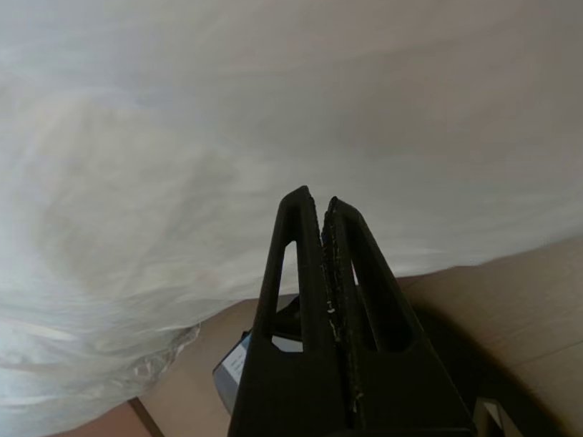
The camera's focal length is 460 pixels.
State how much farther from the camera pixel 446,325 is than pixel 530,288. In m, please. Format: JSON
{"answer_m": 0.113}
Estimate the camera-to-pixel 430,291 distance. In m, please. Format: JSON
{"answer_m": 0.829}
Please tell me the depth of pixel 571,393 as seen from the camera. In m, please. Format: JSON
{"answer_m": 0.733}
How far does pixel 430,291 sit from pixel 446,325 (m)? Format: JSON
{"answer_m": 0.067}
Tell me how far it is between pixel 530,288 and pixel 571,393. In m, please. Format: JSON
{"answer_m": 0.195}
